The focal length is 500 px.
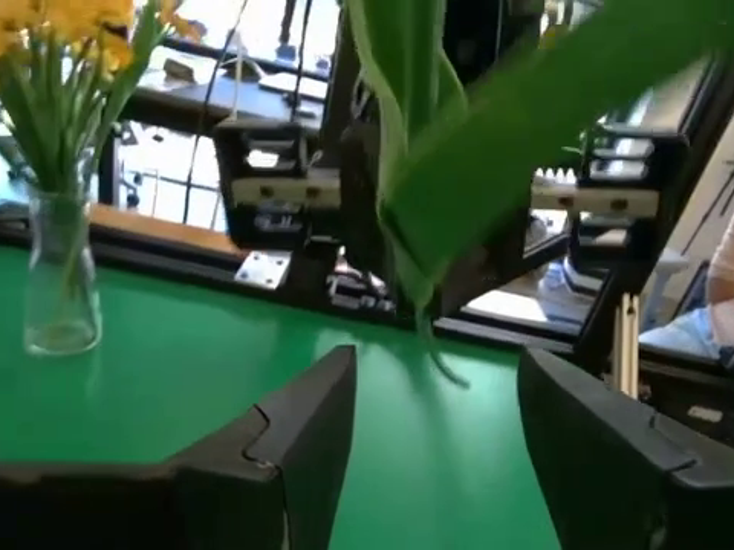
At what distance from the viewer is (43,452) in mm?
341

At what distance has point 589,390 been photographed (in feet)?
0.255

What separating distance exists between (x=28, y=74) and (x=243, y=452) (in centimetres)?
35.5

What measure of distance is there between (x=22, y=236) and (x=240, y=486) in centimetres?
64.4

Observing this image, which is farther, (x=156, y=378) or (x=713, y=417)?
(x=713, y=417)

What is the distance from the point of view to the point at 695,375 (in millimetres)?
625

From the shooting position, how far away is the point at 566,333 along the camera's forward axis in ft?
2.088

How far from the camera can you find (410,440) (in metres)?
0.429

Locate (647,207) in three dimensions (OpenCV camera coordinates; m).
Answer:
(0.111, -0.027, 0.190)

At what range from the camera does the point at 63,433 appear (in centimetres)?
36.0

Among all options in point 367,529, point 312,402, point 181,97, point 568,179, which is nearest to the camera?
point 312,402

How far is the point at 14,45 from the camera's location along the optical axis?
1.004 ft

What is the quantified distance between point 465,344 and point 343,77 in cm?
33.1

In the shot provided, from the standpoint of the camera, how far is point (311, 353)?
20.12 inches

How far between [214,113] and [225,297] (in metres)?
0.396

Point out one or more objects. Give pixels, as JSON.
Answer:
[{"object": "leaf", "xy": [415, 153]}]

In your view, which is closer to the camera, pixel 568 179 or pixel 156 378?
pixel 568 179

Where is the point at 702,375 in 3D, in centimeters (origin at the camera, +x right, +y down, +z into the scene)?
(44.5, 13.3, 63.1)
